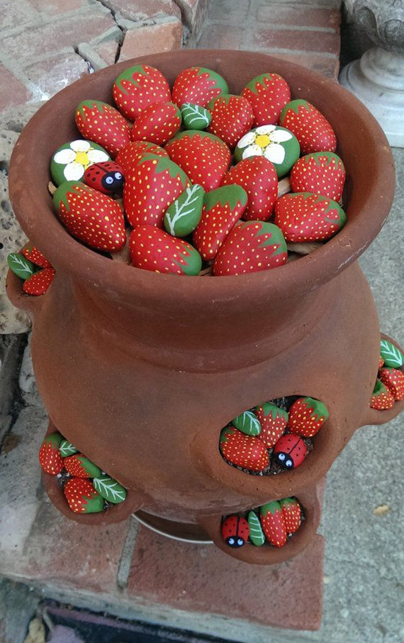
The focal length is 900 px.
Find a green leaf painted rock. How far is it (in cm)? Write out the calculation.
Position in the image: (184, 212)
Edges: (172, 235), (200, 185)
Size in the image = sqrt((200 - 172)^2 + (235 - 185)^2) = 57 px
Real size ≈ 4.0 cm
Distance = focal length * real size / size in the image = 900 * 4.0 / 57 = 63.2 cm
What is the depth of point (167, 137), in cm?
70.6
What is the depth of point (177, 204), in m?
0.628
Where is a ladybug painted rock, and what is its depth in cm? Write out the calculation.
Position in the image: (105, 177)
Edges: (84, 173), (124, 180)
Size in the image = sqrt((124 - 84)^2 + (180 - 173)^2) = 41 px
Real size ≈ 3.0 cm
Distance = focal length * real size / size in the image = 900 * 3.0 / 41 = 65.9 cm
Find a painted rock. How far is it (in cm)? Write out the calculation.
Position in the image: (251, 249)
Edges: (213, 264), (283, 237)
Size in the image = sqrt((283 - 213)^2 + (264 - 237)^2) = 75 px
Real size ≈ 5.1 cm
Distance = focal length * real size / size in the image = 900 * 5.1 / 75 = 61.2 cm
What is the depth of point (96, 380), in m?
0.691
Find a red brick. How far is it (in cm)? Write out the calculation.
Position in the image: (227, 582)
Edges: (130, 569), (320, 596)
Size in the image = sqrt((320 - 130)^2 + (596 - 569)^2) = 192 px
Real size ≈ 19.4 cm
Distance = focal length * real size / size in the image = 900 * 19.4 / 192 = 90.9 cm
